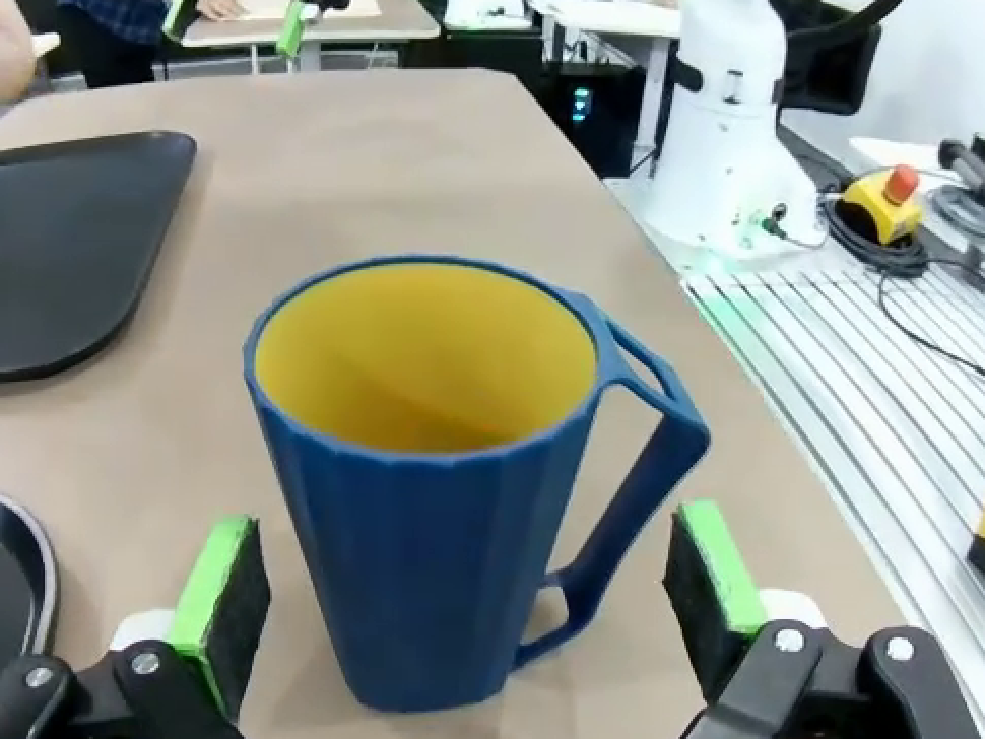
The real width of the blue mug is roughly 9.8 centimeters.
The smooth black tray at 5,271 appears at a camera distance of 40.3 centimeters.
